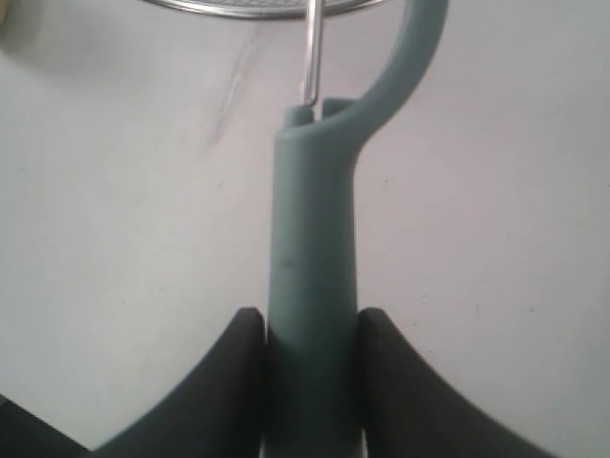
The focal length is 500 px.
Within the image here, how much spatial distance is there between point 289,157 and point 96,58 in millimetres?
274

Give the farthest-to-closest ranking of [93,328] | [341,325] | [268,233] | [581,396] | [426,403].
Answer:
[93,328]
[268,233]
[581,396]
[341,325]
[426,403]

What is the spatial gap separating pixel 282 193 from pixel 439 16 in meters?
0.050

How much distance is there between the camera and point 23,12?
1.128ft

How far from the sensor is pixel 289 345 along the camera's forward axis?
10.8cm

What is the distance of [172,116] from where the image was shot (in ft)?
1.024

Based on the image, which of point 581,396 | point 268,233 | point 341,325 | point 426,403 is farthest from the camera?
point 268,233

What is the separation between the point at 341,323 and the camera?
10.9 cm

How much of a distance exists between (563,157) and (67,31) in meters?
0.312

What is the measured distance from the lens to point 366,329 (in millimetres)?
104

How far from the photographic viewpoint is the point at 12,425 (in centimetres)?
35.1

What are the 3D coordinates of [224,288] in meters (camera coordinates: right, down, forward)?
(-0.048, 0.035, 0.302)

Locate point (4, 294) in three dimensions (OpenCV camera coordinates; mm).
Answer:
(-204, 44, 347)

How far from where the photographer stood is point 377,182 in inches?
10.95

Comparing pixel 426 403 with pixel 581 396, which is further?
pixel 581 396

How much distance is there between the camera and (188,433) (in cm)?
7.2

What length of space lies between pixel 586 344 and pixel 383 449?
205mm

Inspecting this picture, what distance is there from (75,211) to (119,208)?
3.3cm

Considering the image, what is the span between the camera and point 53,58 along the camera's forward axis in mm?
337

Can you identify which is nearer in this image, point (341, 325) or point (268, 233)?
point (341, 325)

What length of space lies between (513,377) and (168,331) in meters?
0.197

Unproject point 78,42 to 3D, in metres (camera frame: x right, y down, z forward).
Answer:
(-0.149, -0.123, 0.331)

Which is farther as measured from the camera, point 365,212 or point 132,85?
point 132,85
